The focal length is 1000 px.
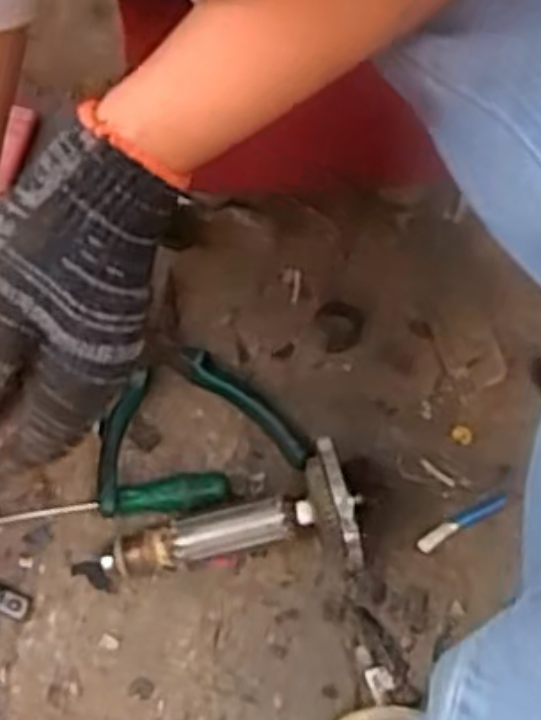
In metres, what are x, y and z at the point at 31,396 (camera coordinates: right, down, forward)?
(-0.084, 0.012, 0.349)

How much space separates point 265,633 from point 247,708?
42 millimetres

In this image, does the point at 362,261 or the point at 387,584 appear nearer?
the point at 387,584

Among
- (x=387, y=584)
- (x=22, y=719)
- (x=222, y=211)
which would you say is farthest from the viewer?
(x=222, y=211)

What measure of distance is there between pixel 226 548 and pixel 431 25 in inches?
13.05

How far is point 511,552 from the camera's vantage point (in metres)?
0.62

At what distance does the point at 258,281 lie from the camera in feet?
2.29

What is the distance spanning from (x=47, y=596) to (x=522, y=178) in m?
0.38

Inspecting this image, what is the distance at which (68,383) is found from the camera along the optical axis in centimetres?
34.5

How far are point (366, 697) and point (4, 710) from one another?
199 millimetres

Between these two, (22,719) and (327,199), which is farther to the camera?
(327,199)

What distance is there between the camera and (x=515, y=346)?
2.214 ft

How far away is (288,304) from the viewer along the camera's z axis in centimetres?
69.4

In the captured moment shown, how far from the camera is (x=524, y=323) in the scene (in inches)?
26.85

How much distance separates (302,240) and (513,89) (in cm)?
39.4

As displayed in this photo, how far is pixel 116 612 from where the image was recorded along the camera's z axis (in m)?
0.58

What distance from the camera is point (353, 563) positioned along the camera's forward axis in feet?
1.85

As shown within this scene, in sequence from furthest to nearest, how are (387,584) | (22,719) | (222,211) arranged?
(222,211) → (387,584) → (22,719)

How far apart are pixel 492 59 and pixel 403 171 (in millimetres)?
411

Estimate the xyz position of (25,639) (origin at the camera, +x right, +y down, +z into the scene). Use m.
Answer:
(-0.138, 0.155, 0.571)

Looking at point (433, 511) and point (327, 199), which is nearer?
point (433, 511)

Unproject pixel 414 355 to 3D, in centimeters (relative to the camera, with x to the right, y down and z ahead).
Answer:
(9.4, -0.5, 68.0)

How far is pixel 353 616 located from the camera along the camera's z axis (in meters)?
0.60
